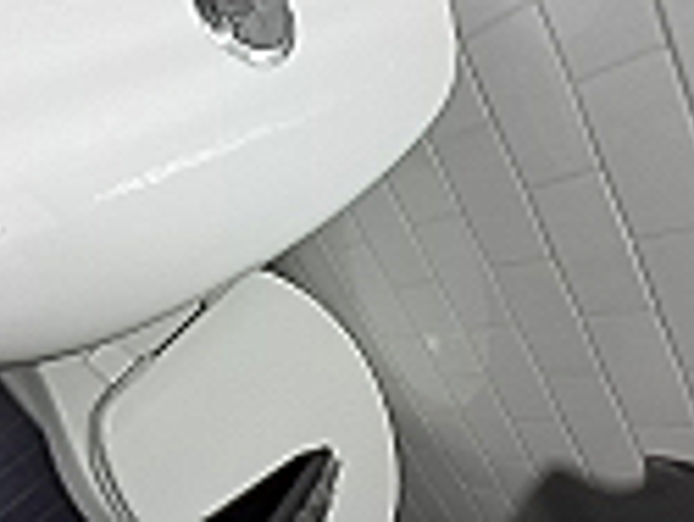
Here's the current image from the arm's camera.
Prompt: Camera distance of the surface at x=263, y=447? (in cm)
Response: Depth: 63.1 cm.

Prompt: How much distance separates the camera from the surface at x=513, y=297? (in cm)
Response: About 57.9 cm.

Prompt: If you measured straight from the surface at x=502, y=24 to the surface at x=258, y=319 with a ruler, what would you get? (in cm)
Response: Approximately 44.5 cm.

Prompt: Could you estimate how much farther the surface at x=469, y=158 is from the camera than the surface at x=502, y=24? (in cm)
Response: The surface at x=469, y=158 is 8.1 cm farther back.

Prompt: Camera distance of the surface at x=657, y=74? (in cm)
Response: The depth is 40.3 cm.

Prompt: Say the depth of the surface at x=258, y=319. (in cm)
Response: Looks like 66.3 cm.

Prompt: Checking: how far is the surface at x=657, y=74 from the surface at x=469, y=158? (in cm)
Response: Estimated: 19.6 cm.

